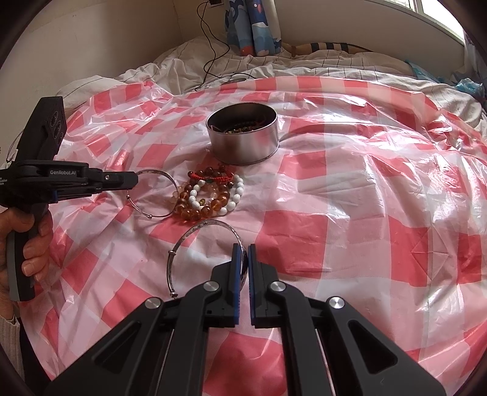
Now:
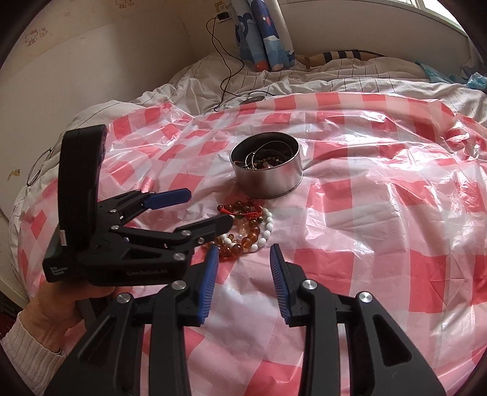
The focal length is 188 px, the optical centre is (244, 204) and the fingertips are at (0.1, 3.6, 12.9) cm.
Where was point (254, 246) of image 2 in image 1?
[224, 209]
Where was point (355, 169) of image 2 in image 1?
[331, 142]
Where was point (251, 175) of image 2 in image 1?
[225, 140]
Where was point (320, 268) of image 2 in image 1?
[291, 229]
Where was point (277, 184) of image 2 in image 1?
[251, 151]
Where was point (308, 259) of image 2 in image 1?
[278, 221]
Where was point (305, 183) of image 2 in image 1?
[279, 153]
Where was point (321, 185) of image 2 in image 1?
[295, 155]
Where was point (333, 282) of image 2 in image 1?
[306, 246]
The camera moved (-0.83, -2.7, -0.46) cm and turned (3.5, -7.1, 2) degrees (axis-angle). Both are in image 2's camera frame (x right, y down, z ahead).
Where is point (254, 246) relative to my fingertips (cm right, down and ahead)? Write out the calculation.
In image 1: (224, 209)
Lens distortion: small
With the camera's turn undone = (224, 209) rotated by (-3.5, 7.1, -2) degrees = (248, 221)
Shift in y = 221 - 246 = -25 px
Pixels from centre = 221 - 204 = 17 px
Depth = (focal length * move down - pixels from centre * move ahead) / shift = (188 * (-2.7) - 17 * (-0.46)) / (-25) = (-507.6 - (-7.82)) / (-25) = -499.78 / (-25) = 20.0 cm
Right of the camera = (x - centre x) * depth / focal length = (254 - 244) * 20.0 / 188 = 1.1 cm
Down from the camera = (y - centre y) * depth / focal length = (246 - 204) * 20.0 / 188 = 4.5 cm
Offset = (right, down, depth) - fingertips = (1.1, 4.5, 20.0) - (0.1, 3.6, 12.9) = (1.0, 0.9, 7.1) cm
Is that point where the fingertips would close? no
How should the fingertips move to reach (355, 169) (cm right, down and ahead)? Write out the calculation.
In image 1: (331, 142)
Lens distortion: too large to triangulate
Estimated depth ~ 21.9 cm
Right of the camera ~ 15.0 cm
Down from the camera ~ -4.8 cm
Offset = (right, down, depth) - fingertips = (15.0, -4.8, 21.9) - (0.1, 3.6, 12.9) = (14.9, -8.4, 9.0) cm
Is that point where the fingertips would close? no
